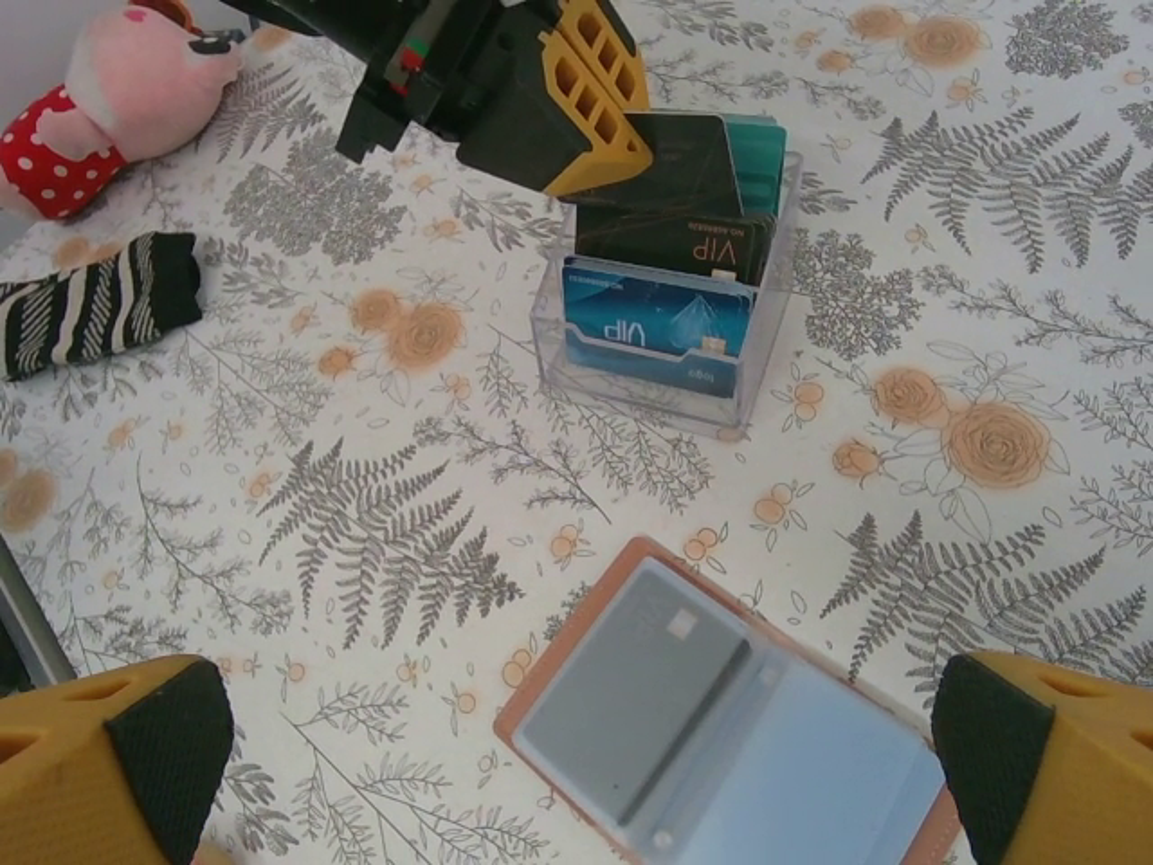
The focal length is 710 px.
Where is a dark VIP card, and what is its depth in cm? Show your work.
Pixel: (671, 242)
Endpoints: (575, 240), (766, 251)
Apparent size = √((766 - 575)² + (251 - 240)²) = 191 px
Actual size ≈ 9.1 cm
Distance = focal length × actual size / apparent size = 710 × 9.1 / 191 = 33.8 cm
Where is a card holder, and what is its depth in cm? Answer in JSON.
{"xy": [789, 770], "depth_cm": 26.2}
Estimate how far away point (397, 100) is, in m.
0.222
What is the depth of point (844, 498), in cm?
30.8
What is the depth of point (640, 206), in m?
0.312
